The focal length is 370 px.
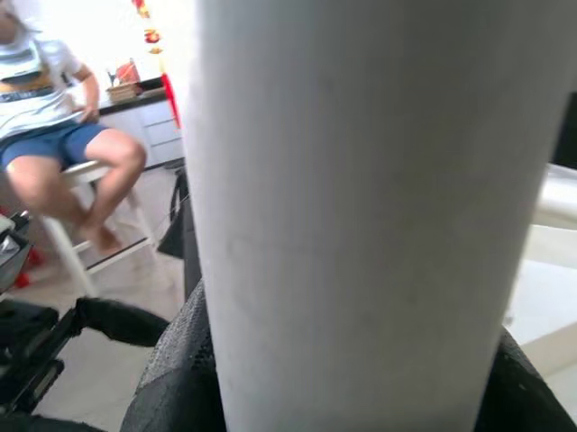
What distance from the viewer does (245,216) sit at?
4.9 centimetres

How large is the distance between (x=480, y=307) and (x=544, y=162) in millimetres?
22

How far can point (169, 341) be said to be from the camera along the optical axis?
0.212 ft

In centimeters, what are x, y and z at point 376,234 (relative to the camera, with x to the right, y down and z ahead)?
(1.1, 0.3, 4.6)

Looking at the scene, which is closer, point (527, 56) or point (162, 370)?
point (527, 56)

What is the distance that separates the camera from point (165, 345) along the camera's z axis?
0.064 m

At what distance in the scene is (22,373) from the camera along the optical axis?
0.186 meters

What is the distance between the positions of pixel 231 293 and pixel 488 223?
0.122ft

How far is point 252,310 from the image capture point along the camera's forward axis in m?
0.054

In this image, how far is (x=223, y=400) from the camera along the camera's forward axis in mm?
62

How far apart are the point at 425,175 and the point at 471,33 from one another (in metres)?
0.015

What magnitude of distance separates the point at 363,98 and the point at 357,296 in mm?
26

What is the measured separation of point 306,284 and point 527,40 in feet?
0.124

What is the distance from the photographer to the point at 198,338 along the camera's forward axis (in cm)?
6.4

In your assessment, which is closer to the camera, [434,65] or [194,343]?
[434,65]

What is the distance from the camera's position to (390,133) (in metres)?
0.041

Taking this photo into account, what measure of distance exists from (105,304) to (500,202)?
0.792 feet

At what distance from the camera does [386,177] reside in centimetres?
4.3

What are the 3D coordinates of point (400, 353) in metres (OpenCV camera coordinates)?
(0.016, 0.021, 0.053)

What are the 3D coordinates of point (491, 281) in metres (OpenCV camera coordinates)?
(0.029, 0.010, 0.052)
